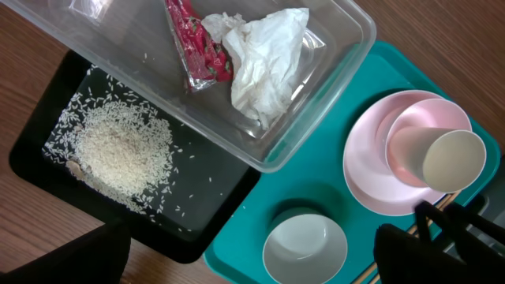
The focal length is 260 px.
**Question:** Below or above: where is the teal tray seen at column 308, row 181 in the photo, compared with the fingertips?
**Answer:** Above

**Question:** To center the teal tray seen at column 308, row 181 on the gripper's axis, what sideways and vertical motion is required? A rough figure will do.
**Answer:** Right: 82 mm, down: 150 mm

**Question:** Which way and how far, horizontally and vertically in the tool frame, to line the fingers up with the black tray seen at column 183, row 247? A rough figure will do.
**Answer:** Left: 106 mm, down: 239 mm

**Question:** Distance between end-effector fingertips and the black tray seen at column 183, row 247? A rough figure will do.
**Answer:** Roughly 332 mm

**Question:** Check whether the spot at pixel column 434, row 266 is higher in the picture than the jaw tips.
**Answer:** No

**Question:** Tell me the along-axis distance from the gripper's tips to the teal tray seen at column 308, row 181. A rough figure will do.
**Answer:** Roughly 249 mm

